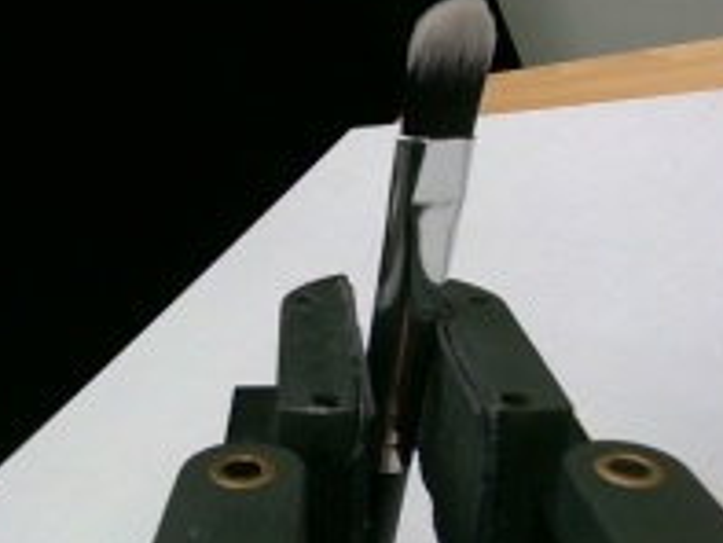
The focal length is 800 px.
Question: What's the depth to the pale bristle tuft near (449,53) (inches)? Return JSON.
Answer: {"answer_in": 3.3}

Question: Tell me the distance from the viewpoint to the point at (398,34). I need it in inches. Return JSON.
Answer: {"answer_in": 63.3}

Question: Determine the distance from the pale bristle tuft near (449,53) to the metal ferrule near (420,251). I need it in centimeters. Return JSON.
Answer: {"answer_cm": 2.1}

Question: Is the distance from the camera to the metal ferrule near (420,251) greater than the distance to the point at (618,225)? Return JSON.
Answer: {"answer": false}

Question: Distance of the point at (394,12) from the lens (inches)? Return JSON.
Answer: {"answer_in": 62.0}

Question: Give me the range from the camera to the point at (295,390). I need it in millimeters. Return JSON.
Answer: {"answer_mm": 81}

